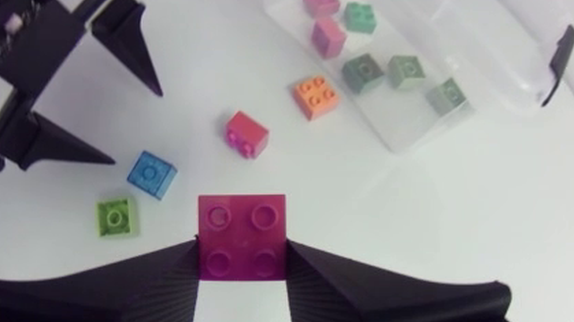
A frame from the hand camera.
Input: Could you tell me the width of the magenta brick?
Output: Maybe 2.9 cm.
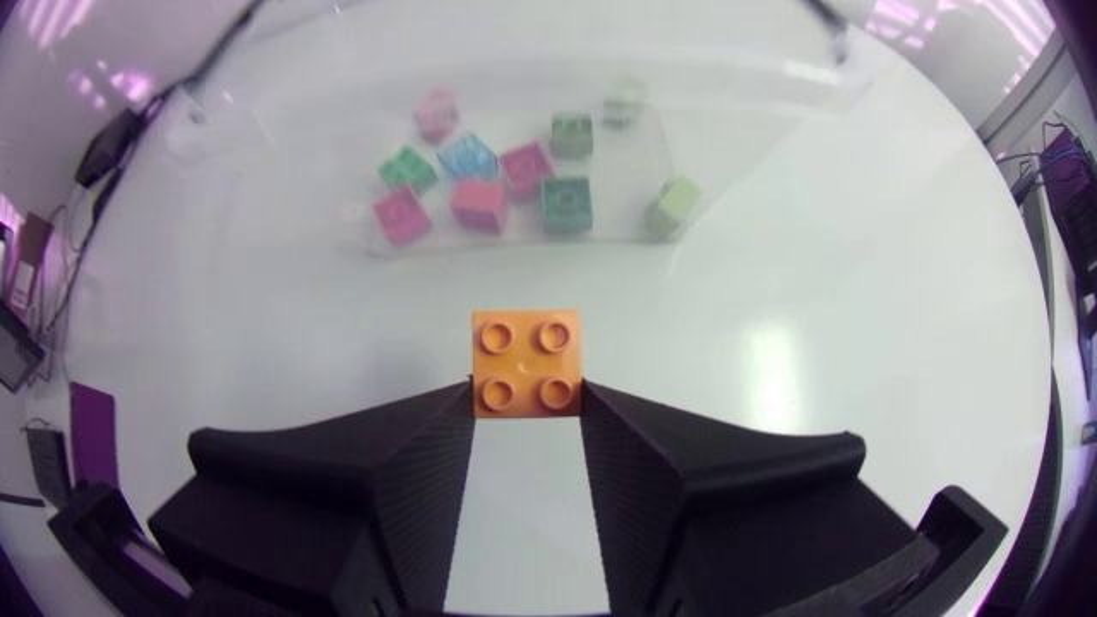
Input: Could you tell me the width of the orange duplo brick?
Output: Maybe 2.9 cm.
